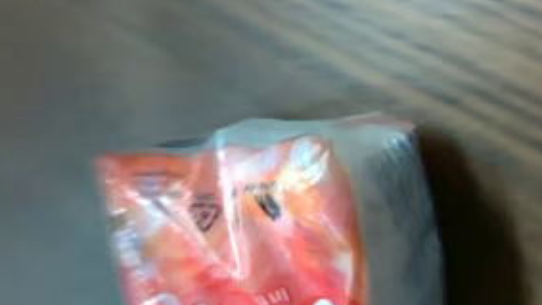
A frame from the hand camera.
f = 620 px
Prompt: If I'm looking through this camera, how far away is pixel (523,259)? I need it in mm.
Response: approx. 94 mm

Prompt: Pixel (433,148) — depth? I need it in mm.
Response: approx. 102 mm

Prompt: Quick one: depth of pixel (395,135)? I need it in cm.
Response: approx. 9.7 cm

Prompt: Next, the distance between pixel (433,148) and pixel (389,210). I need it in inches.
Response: approx. 0.7 in

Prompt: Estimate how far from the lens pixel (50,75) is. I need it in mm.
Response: approx. 163 mm

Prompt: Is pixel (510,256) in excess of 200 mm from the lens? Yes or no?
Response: no

